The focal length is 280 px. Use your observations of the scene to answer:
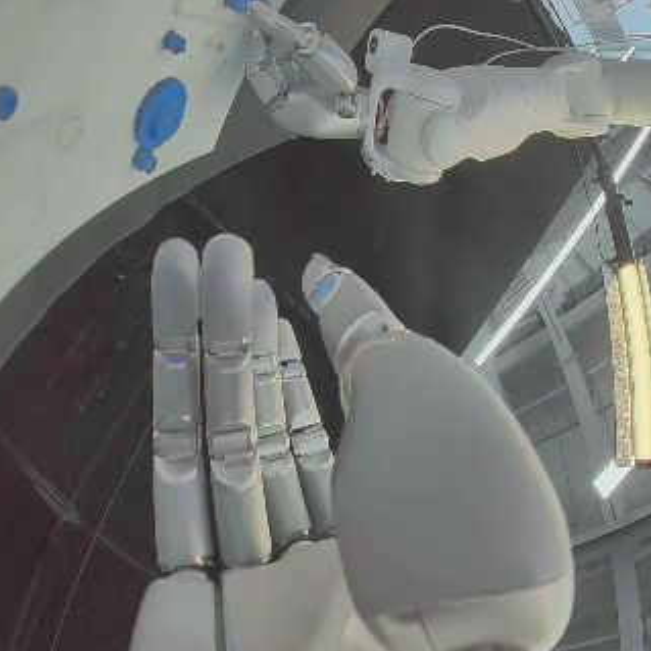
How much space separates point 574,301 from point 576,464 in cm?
136.8

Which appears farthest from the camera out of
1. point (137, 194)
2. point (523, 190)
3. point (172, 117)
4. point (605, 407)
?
point (605, 407)

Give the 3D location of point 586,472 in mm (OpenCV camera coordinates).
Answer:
(1879, 803, 1278)

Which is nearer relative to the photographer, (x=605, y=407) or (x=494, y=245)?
(x=494, y=245)

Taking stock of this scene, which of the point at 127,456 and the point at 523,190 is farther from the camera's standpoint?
the point at 523,190

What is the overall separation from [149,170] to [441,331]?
119.9 cm

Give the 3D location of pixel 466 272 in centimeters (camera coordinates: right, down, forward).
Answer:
(60.2, -19.9, 109.1)

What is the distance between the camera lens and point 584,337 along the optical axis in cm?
169.9

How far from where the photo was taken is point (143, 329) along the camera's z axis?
77.7 centimetres

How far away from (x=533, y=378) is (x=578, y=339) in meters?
0.51

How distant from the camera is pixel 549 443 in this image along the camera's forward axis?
5.385ft

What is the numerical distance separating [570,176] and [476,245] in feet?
1.98

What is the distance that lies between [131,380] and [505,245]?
1445 millimetres

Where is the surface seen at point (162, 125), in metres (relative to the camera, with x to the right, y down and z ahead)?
(-0.164, -0.161, 0.228)

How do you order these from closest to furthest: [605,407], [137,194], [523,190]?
[137,194] < [523,190] < [605,407]

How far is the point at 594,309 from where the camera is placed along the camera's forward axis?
1.69 m

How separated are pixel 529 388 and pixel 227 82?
102.61 inches

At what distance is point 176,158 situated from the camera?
1.067 ft

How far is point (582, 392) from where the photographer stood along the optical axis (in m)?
1.31

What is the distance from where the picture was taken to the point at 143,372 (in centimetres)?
72.7

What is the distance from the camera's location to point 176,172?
1.150 feet

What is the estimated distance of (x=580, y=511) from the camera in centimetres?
121.1

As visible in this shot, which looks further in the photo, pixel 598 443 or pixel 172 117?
pixel 598 443
